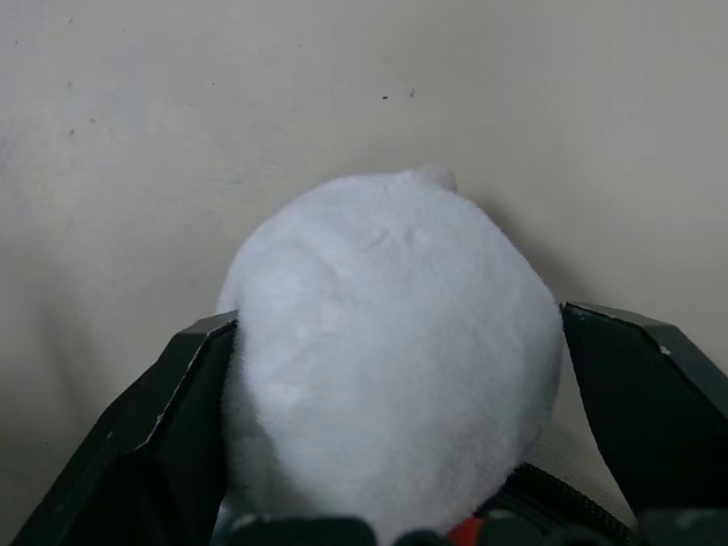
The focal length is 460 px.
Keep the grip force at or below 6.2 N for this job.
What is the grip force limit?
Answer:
The grip force limit is 6.2 N.
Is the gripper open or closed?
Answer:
It is partly open, with its jaws on either side of a white fluffy object.
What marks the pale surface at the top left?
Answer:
Small dark specks
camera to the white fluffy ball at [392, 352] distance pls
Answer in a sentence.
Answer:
The camera depth at the white fluffy ball at [392, 352] is 72 millimeters.
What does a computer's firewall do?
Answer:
Filters network traffic
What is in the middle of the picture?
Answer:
A white, fluffy, rounded plush object
